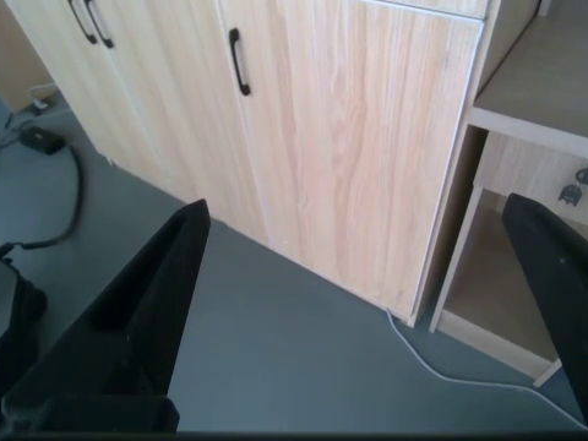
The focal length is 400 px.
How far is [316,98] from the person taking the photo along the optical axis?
674mm

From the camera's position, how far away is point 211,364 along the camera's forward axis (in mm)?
992

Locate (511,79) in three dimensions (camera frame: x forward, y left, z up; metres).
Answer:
(0.560, -0.312, 0.203)

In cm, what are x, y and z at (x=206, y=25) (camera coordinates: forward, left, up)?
(71.1, 14.9, 33.7)

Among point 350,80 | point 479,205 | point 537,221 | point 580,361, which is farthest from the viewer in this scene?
point 479,205

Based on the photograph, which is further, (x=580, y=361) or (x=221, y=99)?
(x=221, y=99)

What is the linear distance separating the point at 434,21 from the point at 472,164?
0.860 feet

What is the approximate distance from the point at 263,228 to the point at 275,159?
0.28 m

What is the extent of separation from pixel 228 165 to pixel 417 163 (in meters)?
0.49

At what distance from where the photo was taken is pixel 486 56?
19.68 inches

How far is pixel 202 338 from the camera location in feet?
3.39

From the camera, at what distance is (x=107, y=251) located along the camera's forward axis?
1212 millimetres

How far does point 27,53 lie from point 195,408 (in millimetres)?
1493

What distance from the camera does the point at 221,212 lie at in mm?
1159

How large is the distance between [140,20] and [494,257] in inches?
38.03

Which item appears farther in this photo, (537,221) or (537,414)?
(537,414)

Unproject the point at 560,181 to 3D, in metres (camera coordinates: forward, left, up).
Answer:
(0.532, -0.368, 0.053)

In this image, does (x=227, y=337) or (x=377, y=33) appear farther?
(x=227, y=337)

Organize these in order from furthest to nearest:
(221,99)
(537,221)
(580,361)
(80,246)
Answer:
(80,246) → (221,99) → (537,221) → (580,361)

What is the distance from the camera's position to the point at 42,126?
1601mm

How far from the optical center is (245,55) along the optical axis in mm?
703

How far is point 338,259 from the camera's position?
96.2 cm

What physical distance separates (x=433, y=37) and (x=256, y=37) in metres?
0.29
